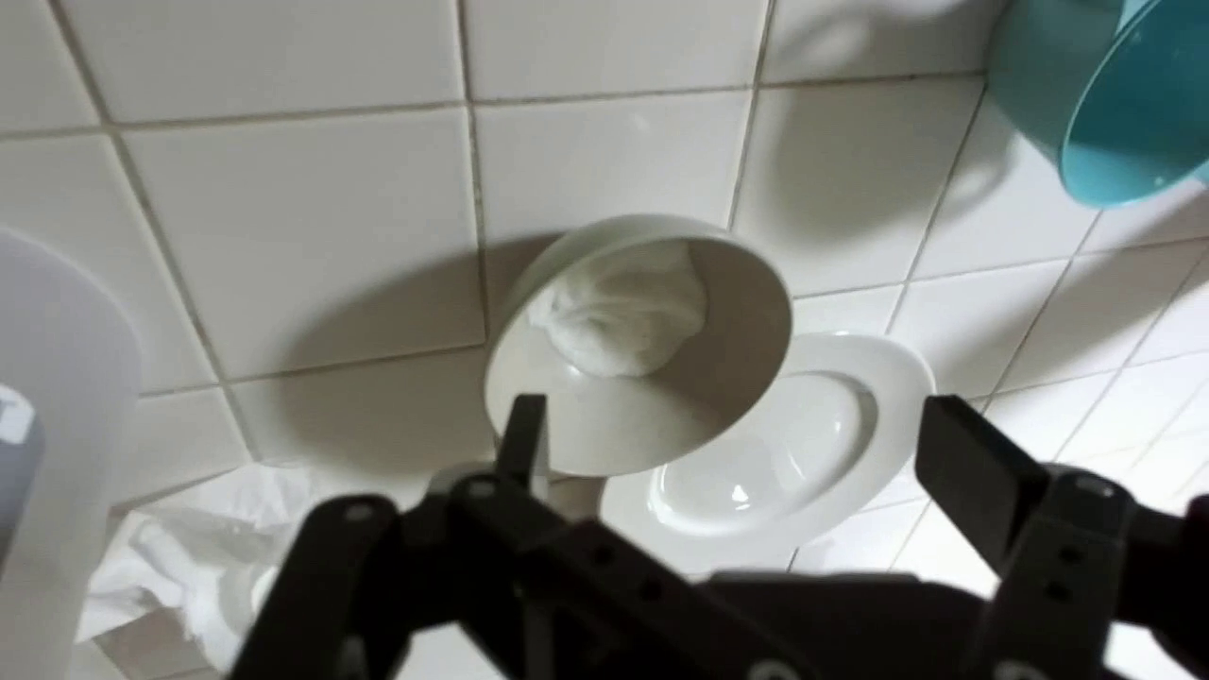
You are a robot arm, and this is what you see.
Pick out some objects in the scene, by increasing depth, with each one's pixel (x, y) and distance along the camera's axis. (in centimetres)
- white plastic container: [68, 353]; 21.6 cm
- teal mug: [1115, 93]; 29.6 cm
- white crumpled tissue: [210, 552]; 32.3 cm
- white cloth: [628, 312]; 32.4 cm
- white bowl: [598, 427]; 32.5 cm
- white oval dish: [840, 418]; 41.7 cm

